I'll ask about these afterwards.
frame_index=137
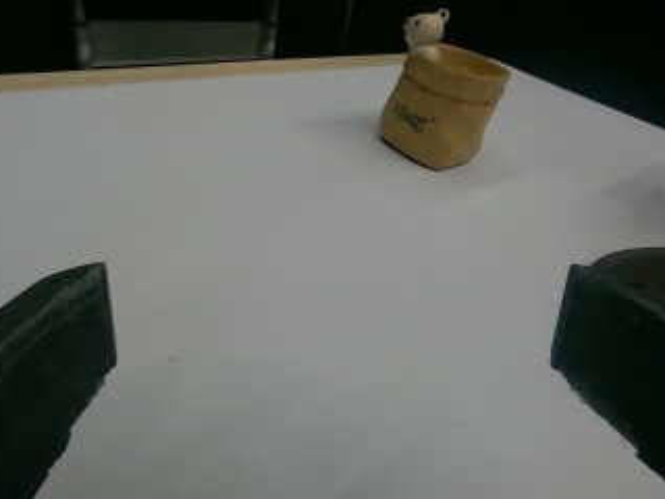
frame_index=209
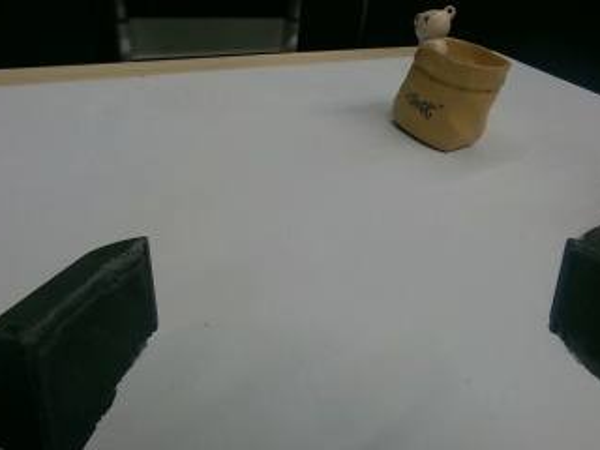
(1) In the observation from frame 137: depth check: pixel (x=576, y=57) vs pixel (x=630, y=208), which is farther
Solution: Pixel (x=576, y=57).
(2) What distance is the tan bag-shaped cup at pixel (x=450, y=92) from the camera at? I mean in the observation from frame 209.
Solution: Around 12.8 inches.
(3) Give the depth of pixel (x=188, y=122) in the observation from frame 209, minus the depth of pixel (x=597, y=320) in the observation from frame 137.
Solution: 9.9 inches.
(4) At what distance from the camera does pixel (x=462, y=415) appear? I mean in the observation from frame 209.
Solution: Around 6.6 inches.
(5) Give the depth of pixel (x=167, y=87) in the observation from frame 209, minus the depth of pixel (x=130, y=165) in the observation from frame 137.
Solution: 3.8 inches.
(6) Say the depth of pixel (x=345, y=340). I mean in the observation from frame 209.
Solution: Around 7.5 inches.
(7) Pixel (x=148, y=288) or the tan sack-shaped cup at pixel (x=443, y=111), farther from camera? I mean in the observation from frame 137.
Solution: The tan sack-shaped cup at pixel (x=443, y=111).
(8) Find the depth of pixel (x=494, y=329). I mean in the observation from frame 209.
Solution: Around 8.1 inches.
